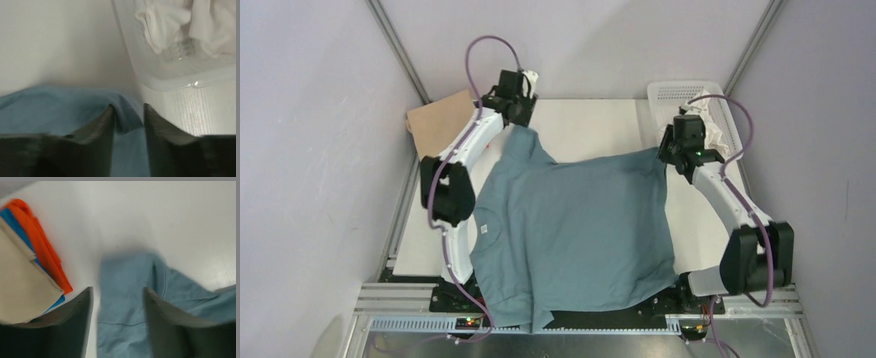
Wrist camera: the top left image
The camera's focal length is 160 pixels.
> In the direction the gripper is pointing, how far off is the cloth @ (212, 29)? (Unit: mm) Leave out the unit.
124
> The cloth @ (212, 29) is to the right of the end effector, true? Return a boolean.
true
